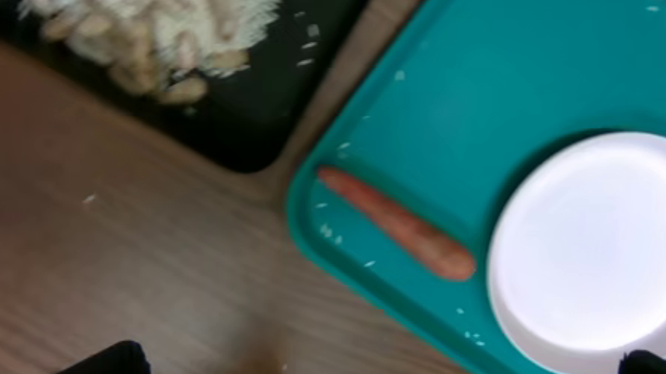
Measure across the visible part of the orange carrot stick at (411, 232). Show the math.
True span ≈ 12.3 cm
Endpoints: (323, 166), (470, 276)
Apparent span = √((470 - 323)² + (276 - 166)²) = 184 px
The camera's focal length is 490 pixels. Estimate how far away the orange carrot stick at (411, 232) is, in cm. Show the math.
Distance = focal length · true span / apparent span = 490 · 12.3 / 184 = 32.8 cm
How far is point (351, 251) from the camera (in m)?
0.35
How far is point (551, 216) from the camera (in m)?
0.35
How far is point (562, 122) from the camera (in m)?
0.34
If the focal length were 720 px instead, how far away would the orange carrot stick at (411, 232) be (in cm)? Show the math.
Distance = focal length · true span / apparent span = 720 · 12.3 / 184 = 48.1 cm
